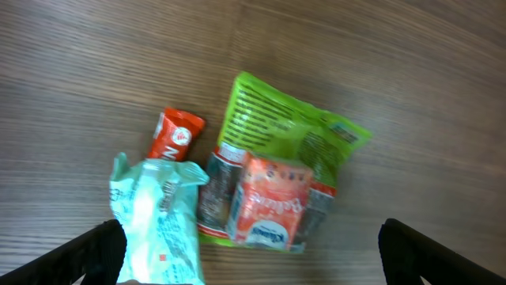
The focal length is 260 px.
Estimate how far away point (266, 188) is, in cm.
19.4
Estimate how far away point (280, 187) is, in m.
0.196
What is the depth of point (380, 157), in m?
0.293
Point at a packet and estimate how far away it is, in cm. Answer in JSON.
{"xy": [153, 186], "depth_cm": 17.9}
